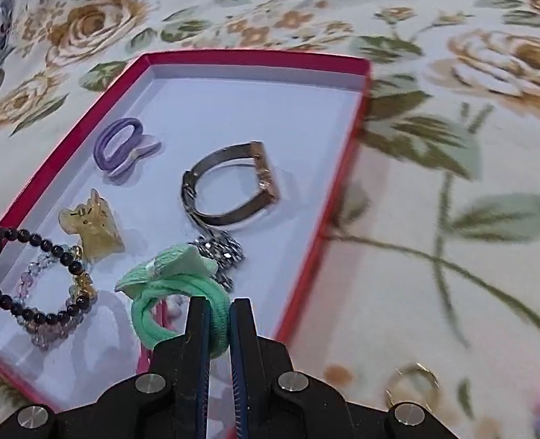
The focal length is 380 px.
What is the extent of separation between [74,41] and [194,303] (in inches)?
21.05

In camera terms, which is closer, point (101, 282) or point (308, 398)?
point (308, 398)

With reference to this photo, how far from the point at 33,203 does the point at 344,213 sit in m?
0.222

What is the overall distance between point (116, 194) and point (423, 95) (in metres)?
0.234

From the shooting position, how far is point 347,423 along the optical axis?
70 millimetres

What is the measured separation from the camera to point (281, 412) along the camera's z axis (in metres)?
0.077

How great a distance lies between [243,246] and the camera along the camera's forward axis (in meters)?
0.213

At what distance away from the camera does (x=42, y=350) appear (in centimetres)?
19.1

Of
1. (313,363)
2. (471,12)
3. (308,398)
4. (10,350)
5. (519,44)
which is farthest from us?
(471,12)

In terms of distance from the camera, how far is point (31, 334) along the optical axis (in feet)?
0.646

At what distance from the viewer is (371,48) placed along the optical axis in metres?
0.291

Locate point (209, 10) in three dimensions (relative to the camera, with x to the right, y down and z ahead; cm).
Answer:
(-6.8, -25.8, 41.6)

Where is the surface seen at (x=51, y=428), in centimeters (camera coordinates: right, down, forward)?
(-4.1, 4.2, 5.7)

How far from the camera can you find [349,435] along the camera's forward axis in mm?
66

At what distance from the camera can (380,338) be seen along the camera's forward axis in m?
0.163

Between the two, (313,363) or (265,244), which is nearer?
(313,363)

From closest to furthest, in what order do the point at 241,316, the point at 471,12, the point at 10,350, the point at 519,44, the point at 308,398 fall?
the point at 308,398 → the point at 241,316 → the point at 10,350 → the point at 519,44 → the point at 471,12

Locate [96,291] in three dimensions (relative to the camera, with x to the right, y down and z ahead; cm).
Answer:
(-10.4, 4.5, 21.1)

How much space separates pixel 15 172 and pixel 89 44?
23.8 cm

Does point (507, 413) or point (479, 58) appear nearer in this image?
point (507, 413)

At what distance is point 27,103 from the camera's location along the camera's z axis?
0.445 m

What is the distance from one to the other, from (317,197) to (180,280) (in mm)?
115

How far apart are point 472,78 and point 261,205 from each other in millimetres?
187
